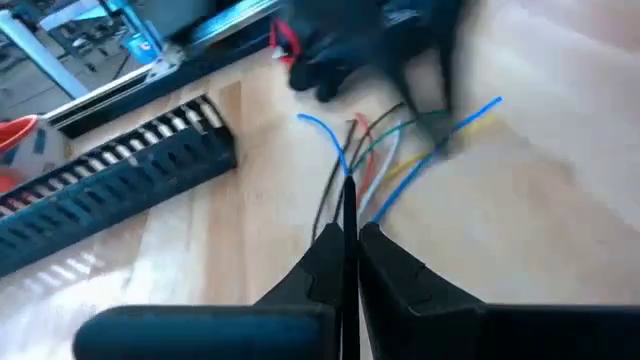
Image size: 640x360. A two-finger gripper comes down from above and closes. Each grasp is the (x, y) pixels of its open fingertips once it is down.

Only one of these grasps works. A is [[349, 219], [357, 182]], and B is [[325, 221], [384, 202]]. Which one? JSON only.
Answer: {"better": "B", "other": "too_narrow"}

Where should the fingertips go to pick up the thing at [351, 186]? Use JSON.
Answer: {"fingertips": [[331, 206], [376, 194]]}

